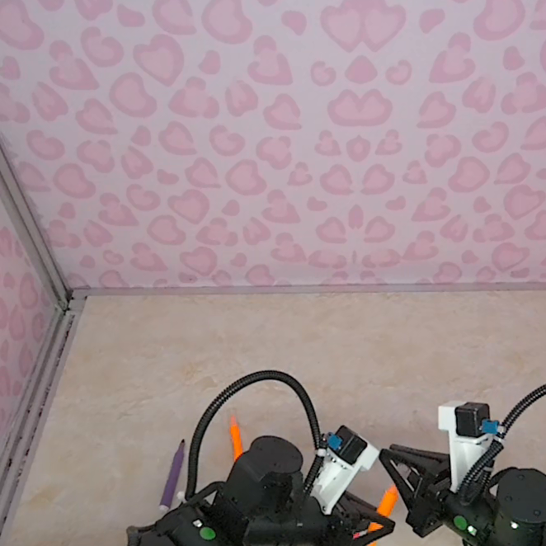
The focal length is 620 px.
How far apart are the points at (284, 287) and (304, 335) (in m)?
0.148
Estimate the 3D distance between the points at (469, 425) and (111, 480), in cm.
60.9
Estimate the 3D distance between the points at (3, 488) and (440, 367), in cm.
76.4
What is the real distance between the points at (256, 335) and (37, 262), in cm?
44.1
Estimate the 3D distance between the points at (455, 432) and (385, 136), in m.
0.572
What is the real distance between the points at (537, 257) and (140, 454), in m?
0.828
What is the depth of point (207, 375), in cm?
110.1
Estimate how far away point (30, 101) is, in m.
0.961
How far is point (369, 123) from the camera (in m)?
0.996
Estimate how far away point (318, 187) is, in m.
1.094
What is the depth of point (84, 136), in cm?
100.9
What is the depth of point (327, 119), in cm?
99.8
